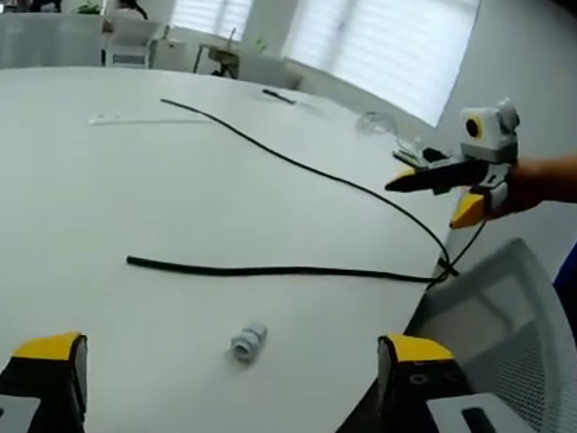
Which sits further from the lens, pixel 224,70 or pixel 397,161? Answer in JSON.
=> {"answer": "pixel 224,70"}
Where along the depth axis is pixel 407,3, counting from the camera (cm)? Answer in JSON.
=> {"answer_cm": 201}
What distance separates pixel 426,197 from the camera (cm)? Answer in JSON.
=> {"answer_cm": 87}
